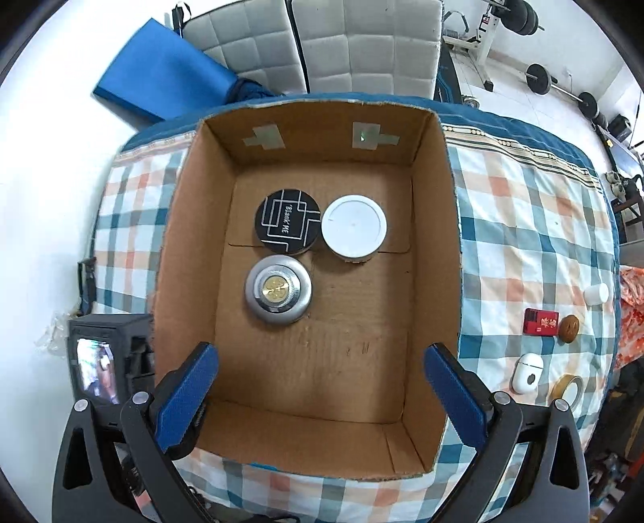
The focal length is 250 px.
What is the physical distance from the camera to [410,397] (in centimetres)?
24.2

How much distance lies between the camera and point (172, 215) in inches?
8.23

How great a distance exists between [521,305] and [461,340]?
4.14 inches

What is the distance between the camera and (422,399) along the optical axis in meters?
0.205

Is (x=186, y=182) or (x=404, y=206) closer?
(x=186, y=182)

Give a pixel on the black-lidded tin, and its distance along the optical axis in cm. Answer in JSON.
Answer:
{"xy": [288, 222], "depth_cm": 27.3}

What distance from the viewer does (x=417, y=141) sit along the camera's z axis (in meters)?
0.242

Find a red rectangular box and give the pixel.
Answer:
[541,322]

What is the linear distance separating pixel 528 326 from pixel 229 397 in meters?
0.413

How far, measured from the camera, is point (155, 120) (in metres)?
0.497

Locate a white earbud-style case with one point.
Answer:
(527, 373)

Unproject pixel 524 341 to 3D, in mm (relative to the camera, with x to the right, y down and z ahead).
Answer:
(277, 93, 242)

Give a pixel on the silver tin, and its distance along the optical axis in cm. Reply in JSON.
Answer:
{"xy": [279, 291], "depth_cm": 23.9}

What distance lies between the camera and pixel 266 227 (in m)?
0.273

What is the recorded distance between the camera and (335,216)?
0.257 meters

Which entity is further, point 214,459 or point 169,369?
point 214,459

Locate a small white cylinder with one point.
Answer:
[597,294]

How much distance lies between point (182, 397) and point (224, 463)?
0.321 metres

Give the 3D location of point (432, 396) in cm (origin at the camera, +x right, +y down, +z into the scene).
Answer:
(10.0, 11.0, 18.4)

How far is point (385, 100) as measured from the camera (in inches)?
12.42

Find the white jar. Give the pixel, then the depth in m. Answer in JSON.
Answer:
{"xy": [354, 228], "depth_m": 0.253}

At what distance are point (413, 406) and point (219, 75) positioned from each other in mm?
1007
